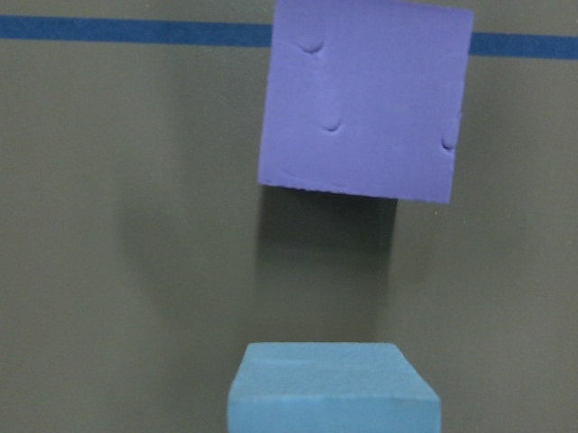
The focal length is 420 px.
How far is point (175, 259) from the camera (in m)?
0.191
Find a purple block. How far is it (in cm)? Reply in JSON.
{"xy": [368, 72], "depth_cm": 12.7}
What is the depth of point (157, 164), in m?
0.188
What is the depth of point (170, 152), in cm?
18.7
